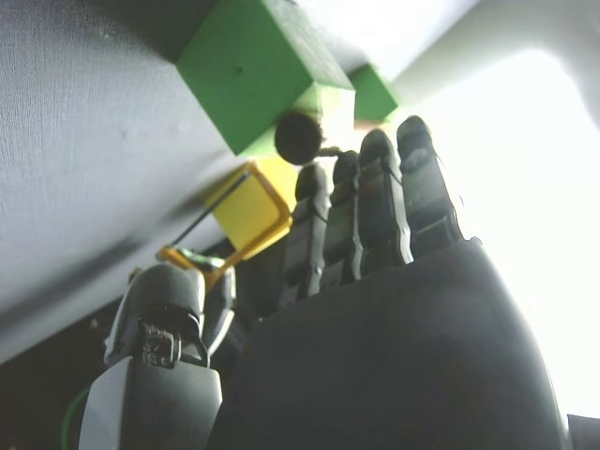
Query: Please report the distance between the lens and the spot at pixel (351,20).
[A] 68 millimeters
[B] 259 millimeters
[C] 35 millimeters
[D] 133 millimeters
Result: B
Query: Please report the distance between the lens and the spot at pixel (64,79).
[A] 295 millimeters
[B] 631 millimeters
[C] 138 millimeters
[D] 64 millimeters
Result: C
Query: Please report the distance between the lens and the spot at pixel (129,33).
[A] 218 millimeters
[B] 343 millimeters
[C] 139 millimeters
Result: C
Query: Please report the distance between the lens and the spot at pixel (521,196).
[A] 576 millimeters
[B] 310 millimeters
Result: A
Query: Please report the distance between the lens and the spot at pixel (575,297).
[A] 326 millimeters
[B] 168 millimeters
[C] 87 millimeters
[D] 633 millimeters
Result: D
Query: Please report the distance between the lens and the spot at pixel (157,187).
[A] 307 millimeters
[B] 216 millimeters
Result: A
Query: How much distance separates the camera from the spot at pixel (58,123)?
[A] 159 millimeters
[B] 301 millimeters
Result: A
